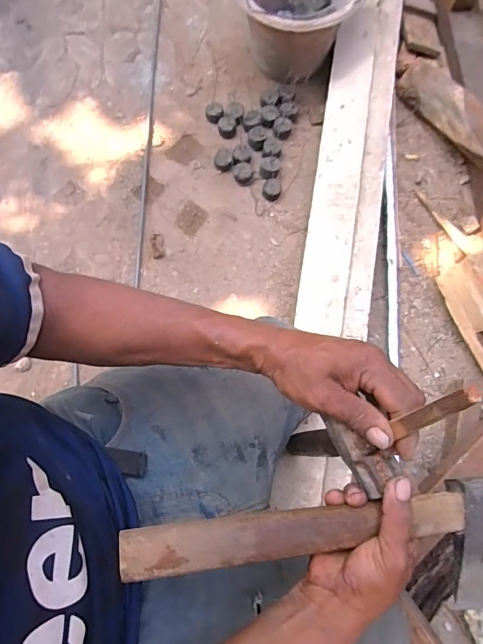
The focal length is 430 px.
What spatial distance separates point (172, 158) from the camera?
2.913 ft

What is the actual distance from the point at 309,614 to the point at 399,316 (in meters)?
0.579

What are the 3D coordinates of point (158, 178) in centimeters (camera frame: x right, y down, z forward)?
(-16.3, -26.7, 87.1)

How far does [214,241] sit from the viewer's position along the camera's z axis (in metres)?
0.841

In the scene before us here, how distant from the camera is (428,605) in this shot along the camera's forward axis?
1.925 feet

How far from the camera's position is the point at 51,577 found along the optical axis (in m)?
0.269

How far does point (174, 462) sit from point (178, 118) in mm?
729

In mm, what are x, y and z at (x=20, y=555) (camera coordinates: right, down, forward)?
(-144, 152, 253)

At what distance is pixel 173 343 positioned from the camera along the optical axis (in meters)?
0.366

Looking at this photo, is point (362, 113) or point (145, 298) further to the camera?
point (362, 113)

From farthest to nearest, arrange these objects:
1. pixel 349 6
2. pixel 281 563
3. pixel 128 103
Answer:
pixel 128 103 → pixel 349 6 → pixel 281 563

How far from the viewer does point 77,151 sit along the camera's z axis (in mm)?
891

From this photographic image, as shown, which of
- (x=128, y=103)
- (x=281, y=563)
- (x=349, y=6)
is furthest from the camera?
(x=128, y=103)

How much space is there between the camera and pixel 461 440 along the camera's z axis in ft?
2.273

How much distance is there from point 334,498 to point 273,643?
0.406 ft

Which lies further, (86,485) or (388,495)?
(86,485)

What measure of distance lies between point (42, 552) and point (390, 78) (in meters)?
0.945

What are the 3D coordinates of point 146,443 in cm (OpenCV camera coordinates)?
(-10.3, 13.2, 44.1)

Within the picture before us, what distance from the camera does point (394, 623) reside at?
17.93 inches

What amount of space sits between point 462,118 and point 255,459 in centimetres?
74.2

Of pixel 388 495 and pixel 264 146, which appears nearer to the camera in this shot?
pixel 388 495

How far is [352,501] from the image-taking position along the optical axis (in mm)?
340

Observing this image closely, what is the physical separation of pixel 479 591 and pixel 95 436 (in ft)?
1.239
